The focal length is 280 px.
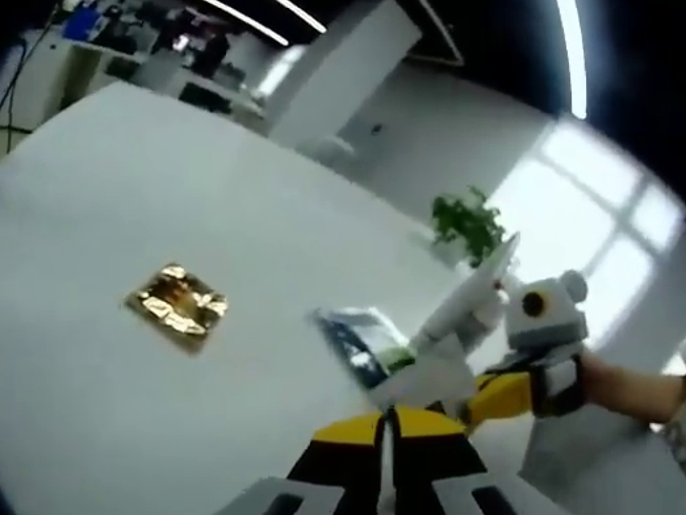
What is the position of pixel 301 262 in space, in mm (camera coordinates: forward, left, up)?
(347, 52, -5)

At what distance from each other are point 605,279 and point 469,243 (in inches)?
70.96

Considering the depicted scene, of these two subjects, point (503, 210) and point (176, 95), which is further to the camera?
point (503, 210)

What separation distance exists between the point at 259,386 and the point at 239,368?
0.059ft

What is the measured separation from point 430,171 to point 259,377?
300.7 centimetres

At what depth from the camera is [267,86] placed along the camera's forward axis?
397.9 cm

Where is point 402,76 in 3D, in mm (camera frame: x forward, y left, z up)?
(3247, -734, 2541)

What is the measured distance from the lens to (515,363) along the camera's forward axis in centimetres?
19.0

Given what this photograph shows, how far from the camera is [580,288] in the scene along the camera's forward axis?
201mm

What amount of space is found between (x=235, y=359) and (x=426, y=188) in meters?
2.932

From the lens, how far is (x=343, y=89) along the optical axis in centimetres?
262.2

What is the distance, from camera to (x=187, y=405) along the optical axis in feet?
0.398

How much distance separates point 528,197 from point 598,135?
1128 mm

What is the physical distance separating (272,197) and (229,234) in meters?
0.201

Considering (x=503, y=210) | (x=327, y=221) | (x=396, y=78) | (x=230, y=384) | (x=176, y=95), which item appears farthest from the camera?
(x=396, y=78)

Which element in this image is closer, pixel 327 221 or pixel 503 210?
pixel 327 221

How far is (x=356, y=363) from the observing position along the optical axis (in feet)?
0.780

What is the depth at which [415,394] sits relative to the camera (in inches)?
5.05

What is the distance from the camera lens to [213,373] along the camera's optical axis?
150 mm

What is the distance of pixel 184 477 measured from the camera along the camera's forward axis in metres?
0.085

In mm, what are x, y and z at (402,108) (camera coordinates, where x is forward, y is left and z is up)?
(3159, -700, 1924)

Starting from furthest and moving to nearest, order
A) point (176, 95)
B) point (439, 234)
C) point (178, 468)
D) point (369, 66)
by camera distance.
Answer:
point (369, 66)
point (176, 95)
point (439, 234)
point (178, 468)

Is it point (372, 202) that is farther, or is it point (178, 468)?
point (372, 202)
